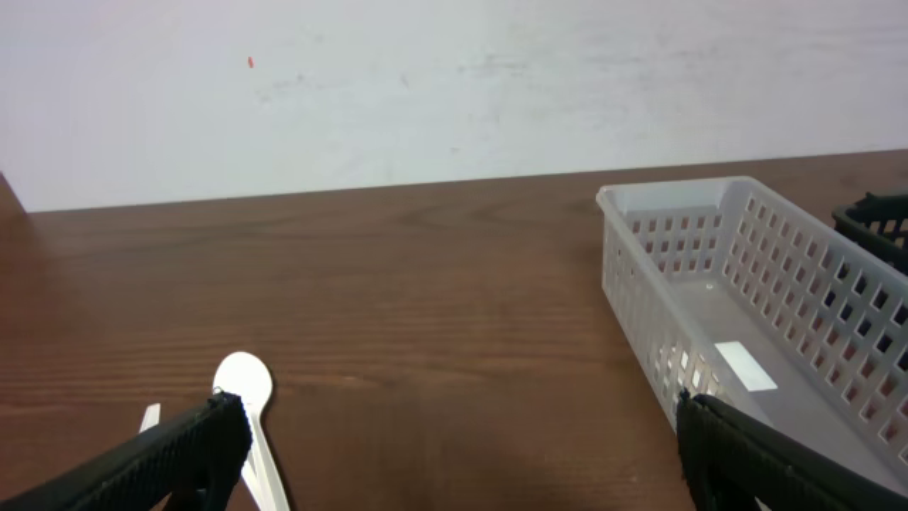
You're trying to reach the white basket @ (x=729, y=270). Move left or right?
(1) left
(2) right
2
Distance of the white basket from the lens?
(1) 15.2 inches
(2) 7.0 inches
(3) 33.0 inches
(4) 3.2 inches
1
How far the fingers are from the white spoon @ (x=241, y=376)?
(1) 3.1 inches
(2) 7.2 inches
(3) 11.0 inches
(4) 4.7 inches
3
